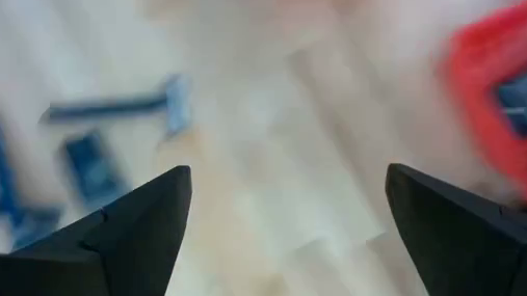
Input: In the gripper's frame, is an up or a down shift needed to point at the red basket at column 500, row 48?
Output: Up
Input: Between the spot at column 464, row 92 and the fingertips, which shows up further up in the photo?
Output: The spot at column 464, row 92
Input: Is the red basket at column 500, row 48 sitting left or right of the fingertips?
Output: Right
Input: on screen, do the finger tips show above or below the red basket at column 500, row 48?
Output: Below
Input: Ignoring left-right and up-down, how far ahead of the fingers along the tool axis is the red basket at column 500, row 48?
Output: About 158 mm
